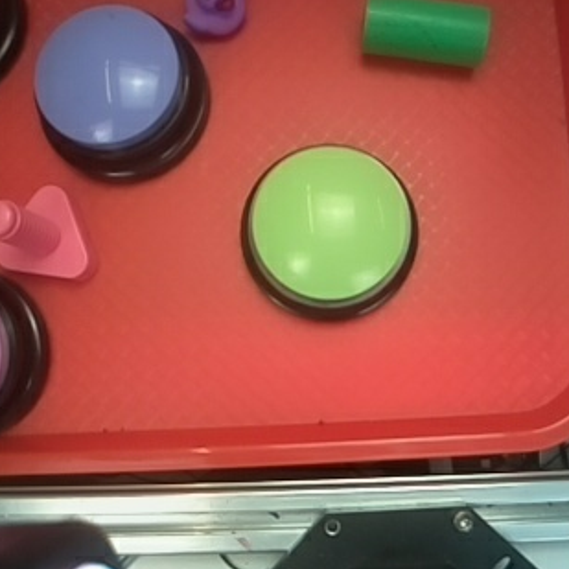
Please tell me the depth of the green button as seen from the camera. [mm] Tell me briefly. Answer: The estimated depth of the green button from the camera is 276 mm.
For my lab report, what is the width of the green button (mm)? Tell me briefly. Answer: Side to side, the width of the green button is about 77 mm.
Where along the depth axis is the small dark green cylinder, counting from the camera (mm)? Tell me briefly. Answer: The small dark green cylinder lies at roughly 288 mm from the camera.
please estimate depth for the red tray
[mm] Tell me briefly. Answer: The distance from the camera to the red tray is 297 mm.
